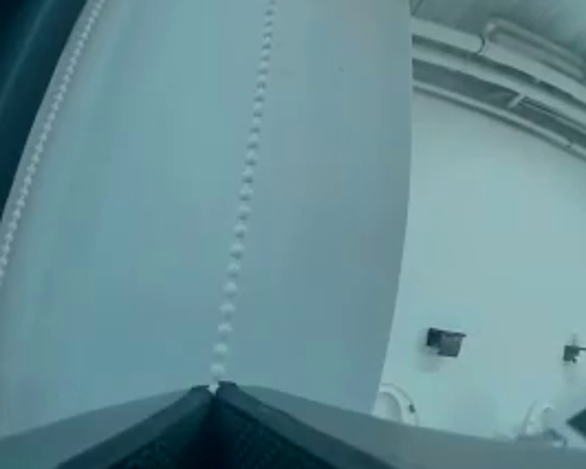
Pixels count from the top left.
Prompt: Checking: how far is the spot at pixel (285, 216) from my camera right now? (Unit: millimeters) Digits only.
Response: 173

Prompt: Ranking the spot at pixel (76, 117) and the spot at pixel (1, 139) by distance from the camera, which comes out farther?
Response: spot at pixel (76, 117)

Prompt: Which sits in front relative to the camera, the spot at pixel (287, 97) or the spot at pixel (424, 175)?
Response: spot at pixel (287, 97)

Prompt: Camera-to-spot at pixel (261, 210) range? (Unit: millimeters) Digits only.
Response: 171

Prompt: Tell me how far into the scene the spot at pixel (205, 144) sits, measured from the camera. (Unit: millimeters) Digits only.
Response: 172

